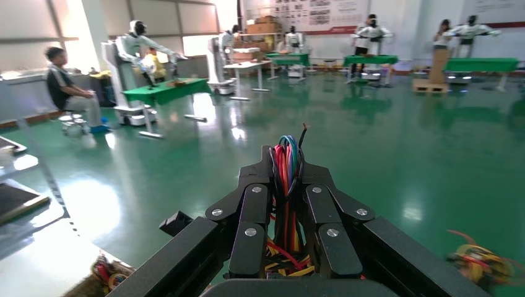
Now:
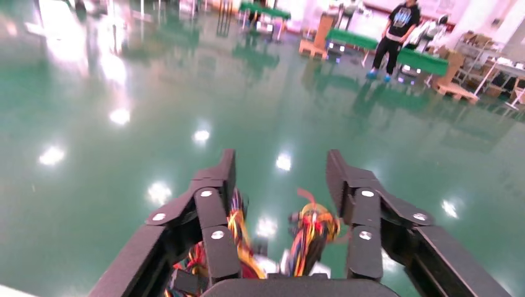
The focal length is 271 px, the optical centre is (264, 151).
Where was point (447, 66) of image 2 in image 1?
out of view
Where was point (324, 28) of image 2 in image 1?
[439, 61]
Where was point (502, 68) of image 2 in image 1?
out of view
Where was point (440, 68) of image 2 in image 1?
out of view
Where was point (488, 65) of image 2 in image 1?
out of view
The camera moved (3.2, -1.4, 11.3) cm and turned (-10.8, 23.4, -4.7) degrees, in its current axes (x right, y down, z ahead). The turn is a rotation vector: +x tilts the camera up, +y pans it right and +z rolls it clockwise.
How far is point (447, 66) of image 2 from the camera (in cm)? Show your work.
Same point in image 1: out of view, so can't triangulate
Depth ≈ 547.2 cm
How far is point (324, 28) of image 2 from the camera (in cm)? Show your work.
Same point in image 1: (439, 61)
Lens distortion: small
Without the rotation = (439, 61) rotated by (10.8, -23.4, 4.7) degrees = (324, 29)
Disparity in y = 29 - 28 = 1 px, too small to triangulate
Depth ≈ 536.7 cm
